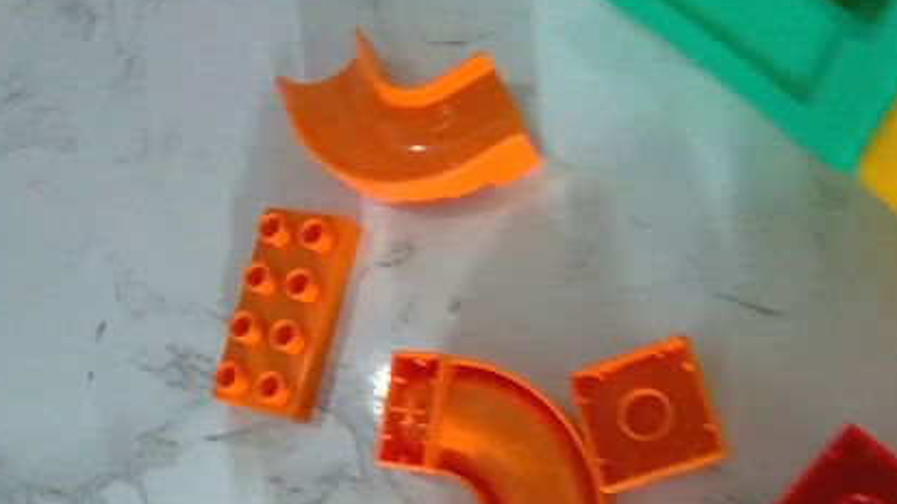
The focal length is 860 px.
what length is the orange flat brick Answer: The actual length of the orange flat brick is close to 62 mm.
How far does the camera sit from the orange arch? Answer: In this image, the depth of the orange arch is roughly 254 mm.
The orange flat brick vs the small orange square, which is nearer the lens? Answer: For the orange flat brick versus the small orange square, closer to the camera is the small orange square.
